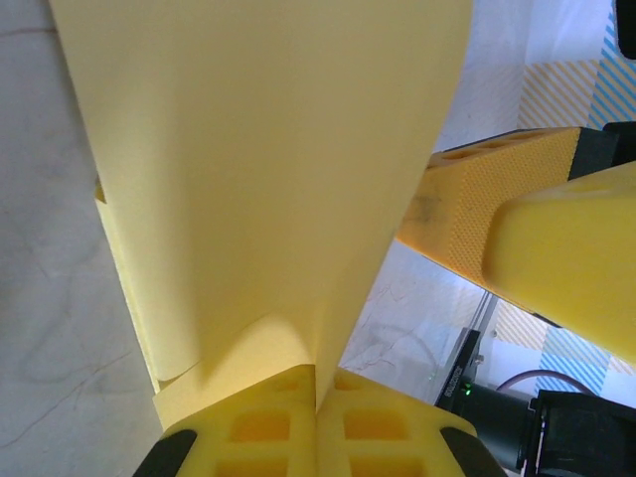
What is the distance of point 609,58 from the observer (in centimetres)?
46.6

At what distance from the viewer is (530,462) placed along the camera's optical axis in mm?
312

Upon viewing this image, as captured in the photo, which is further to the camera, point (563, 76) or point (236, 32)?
point (563, 76)

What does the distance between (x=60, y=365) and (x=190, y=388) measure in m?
0.030

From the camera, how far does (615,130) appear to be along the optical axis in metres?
0.122

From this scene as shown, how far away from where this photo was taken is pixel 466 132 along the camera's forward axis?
0.269m

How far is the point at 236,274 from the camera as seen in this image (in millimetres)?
87

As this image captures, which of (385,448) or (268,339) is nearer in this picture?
(385,448)

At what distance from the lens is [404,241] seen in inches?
4.17

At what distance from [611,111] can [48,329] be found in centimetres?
61.6

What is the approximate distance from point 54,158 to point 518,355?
74.1cm

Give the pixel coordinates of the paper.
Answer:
[268, 169]

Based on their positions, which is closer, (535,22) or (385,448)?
(385,448)

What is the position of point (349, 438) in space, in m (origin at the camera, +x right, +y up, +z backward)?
(0.006, -0.033, -0.064)

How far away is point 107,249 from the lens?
0.218 feet

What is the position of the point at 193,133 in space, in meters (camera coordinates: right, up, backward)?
(-0.022, 0.019, -0.071)

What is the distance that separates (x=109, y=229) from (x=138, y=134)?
17 mm

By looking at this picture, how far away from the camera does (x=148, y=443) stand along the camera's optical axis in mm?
81
